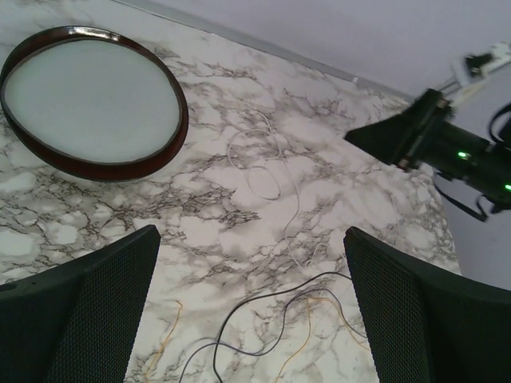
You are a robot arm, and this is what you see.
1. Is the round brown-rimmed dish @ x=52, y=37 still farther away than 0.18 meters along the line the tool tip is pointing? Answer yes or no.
Yes
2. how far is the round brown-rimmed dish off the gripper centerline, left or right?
0.227 meters left
